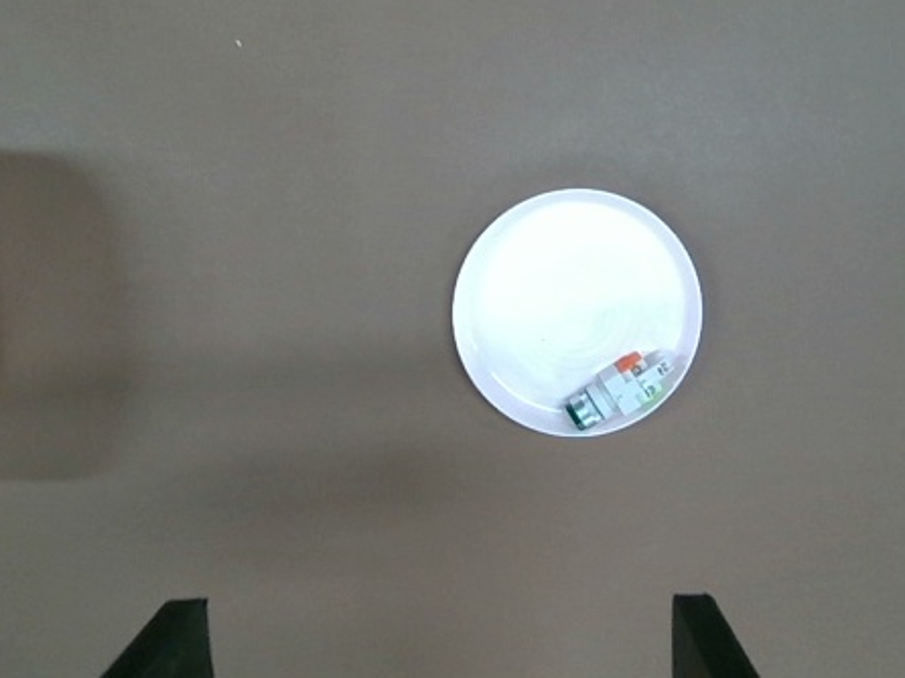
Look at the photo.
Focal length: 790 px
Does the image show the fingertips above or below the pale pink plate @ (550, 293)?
Below.

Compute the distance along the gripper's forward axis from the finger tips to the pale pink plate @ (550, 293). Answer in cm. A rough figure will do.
Approx. 44 cm.

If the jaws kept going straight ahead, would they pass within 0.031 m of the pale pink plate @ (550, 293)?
no

